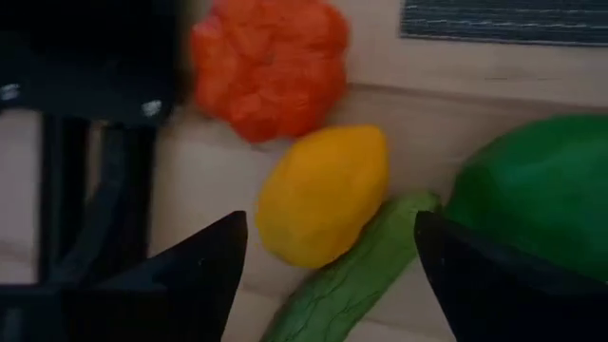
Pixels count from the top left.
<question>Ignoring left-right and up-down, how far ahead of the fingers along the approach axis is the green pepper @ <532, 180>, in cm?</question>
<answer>roughly 1.0 cm</answer>
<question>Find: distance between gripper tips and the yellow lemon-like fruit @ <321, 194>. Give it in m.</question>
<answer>roughly 0.033 m</answer>
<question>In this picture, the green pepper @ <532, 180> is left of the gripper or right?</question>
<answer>right</answer>
